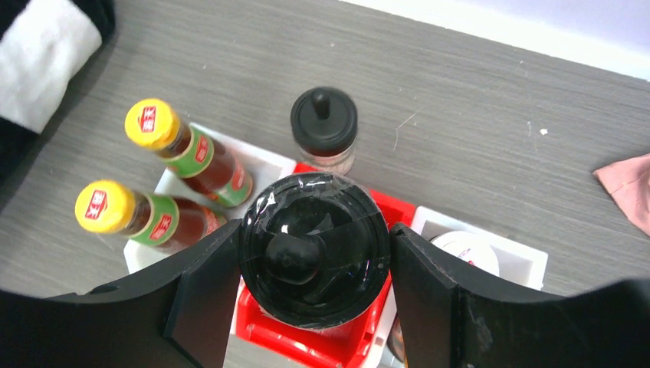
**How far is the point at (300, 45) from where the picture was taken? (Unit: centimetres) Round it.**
~44 cm.

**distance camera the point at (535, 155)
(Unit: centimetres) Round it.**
~39 cm.

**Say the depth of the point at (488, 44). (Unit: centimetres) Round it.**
~43 cm.

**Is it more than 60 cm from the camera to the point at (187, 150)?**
No.

